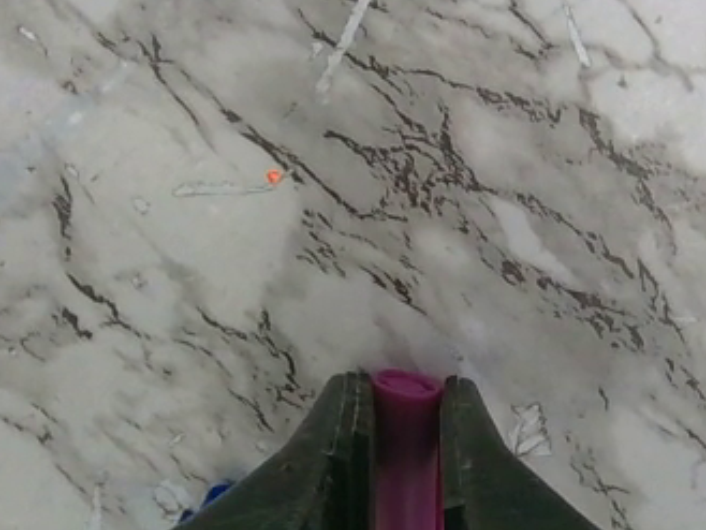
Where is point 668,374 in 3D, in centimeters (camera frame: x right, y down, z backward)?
(5.7, 2.0, -14.7)

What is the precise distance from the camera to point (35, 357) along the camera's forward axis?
0.16m

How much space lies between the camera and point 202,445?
0.521 feet

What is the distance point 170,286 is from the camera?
14.9 cm

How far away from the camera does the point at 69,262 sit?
0.490 feet

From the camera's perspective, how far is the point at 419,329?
148 millimetres

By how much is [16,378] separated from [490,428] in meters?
0.09

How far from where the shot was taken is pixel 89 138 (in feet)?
0.47

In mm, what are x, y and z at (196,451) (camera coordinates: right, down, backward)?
(-29, 35, -159)

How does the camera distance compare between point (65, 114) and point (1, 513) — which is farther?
point (1, 513)

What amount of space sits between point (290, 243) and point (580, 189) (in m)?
0.05

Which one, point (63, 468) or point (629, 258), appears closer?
point (629, 258)

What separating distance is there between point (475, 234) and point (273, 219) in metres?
0.03

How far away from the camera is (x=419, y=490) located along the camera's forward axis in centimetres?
14.7

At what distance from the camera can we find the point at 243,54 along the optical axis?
136 mm

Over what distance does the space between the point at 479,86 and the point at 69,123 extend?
0.07 meters

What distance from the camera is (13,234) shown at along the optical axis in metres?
0.15

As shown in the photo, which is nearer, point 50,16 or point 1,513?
point 50,16

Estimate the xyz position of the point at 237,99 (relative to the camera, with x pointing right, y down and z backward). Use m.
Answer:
(-0.018, -0.026, -0.138)

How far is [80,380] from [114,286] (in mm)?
20
